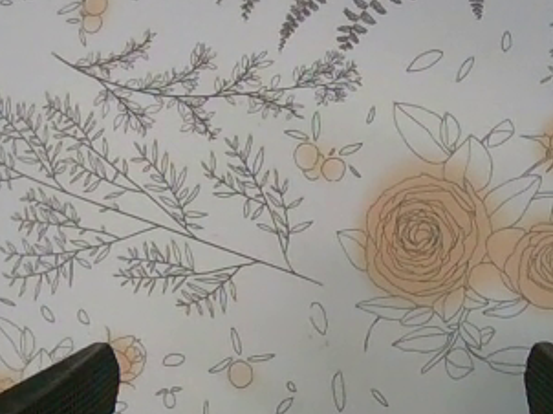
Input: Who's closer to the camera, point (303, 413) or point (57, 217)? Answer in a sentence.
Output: When point (303, 413) and point (57, 217) are compared by distance to the camera, the closer is point (303, 413).
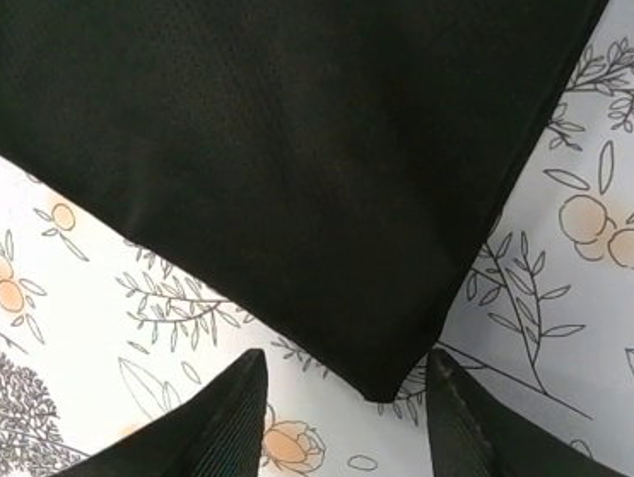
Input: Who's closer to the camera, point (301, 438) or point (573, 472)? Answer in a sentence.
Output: When point (301, 438) and point (573, 472) are compared by distance to the camera, the closer is point (573, 472).
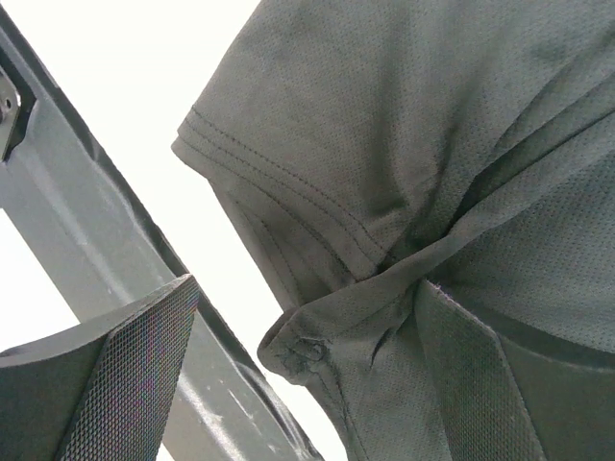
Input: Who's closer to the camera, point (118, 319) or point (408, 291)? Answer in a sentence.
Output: When point (118, 319) and point (408, 291) are compared by distance to the camera, the closer is point (118, 319).
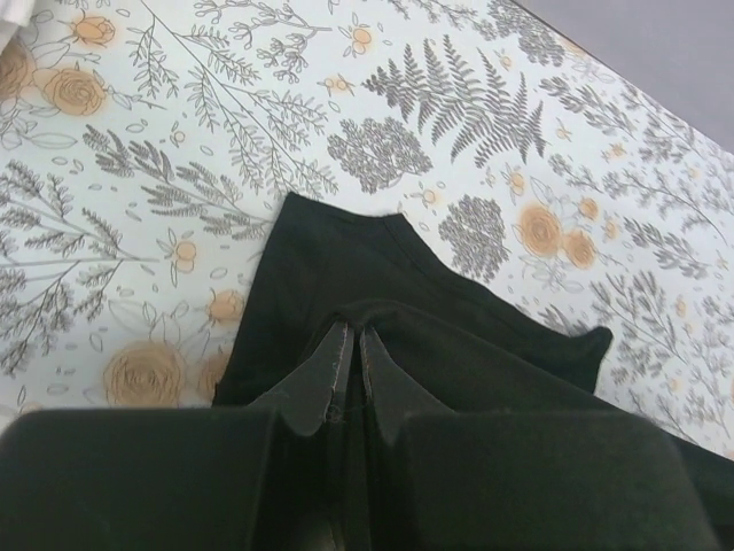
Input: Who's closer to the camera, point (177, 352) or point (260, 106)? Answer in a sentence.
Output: When point (177, 352) and point (260, 106) are compared by distance to the camera, the closer is point (177, 352).
